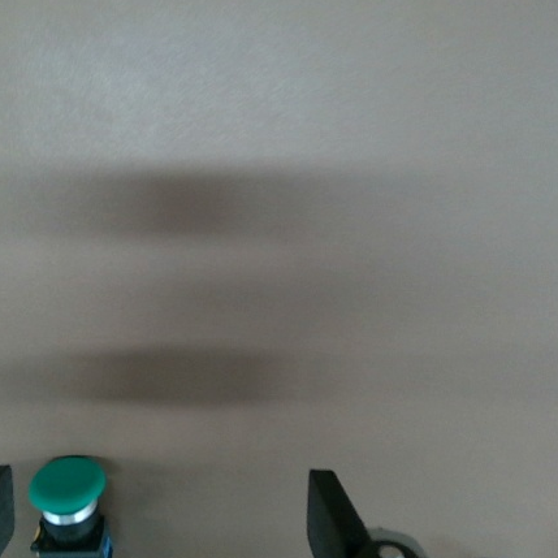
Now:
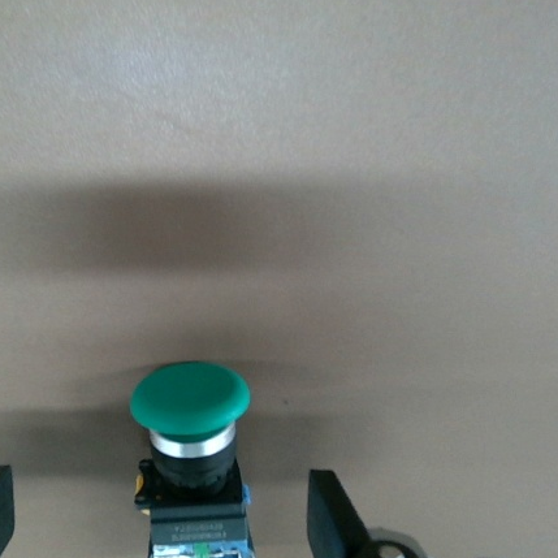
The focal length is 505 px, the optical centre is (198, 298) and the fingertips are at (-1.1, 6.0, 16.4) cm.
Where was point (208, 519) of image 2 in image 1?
out of view
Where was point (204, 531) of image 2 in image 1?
out of view
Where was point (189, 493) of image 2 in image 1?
[64, 545]
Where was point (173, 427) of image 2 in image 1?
[54, 506]
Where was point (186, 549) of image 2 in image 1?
out of view
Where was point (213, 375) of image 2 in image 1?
[85, 470]
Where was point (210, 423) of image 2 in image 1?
[77, 503]
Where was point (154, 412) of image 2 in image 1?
[42, 498]
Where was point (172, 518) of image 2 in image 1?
out of view
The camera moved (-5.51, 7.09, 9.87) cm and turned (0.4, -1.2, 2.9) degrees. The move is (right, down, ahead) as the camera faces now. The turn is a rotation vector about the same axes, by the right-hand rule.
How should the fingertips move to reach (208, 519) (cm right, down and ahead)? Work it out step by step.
Match in image 1: out of view, so can't triangulate
Depth ≈ 16.6 cm
Right of the camera = (x - centre x) × depth / focal length = (208 - 198) × 16.6 / 505 = 0.3 cm
Down from the camera = (y - centre y) × depth / focal length = (519 - 298) × 16.6 / 505 = 7.3 cm
From the fingertips = (right, down, depth) - fingertips = (0.3, 7.3, 16.6) - (-1.1, 6.0, 16.4) = (1.4, 1.3, 0.2) cm
Between the fingers? maybe
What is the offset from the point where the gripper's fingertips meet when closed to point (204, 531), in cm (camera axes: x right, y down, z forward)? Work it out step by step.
Match in image 1: out of view, so can't triangulate
Depth ≈ 16.7 cm
Right of the camera = (x - centre x) × depth / focal length = (204 - 198) × 16.7 / 505 = 0.2 cm
Down from the camera = (y - centre y) × depth / focal length = (531 - 298) × 16.7 / 505 = 7.7 cm
From the fingertips = (right, down, depth) - fingertips = (0.2, 7.7, 16.7) - (-1.1, 6.0, 16.4) = (1.3, 1.7, 0.3) cm
Between the fingers? no
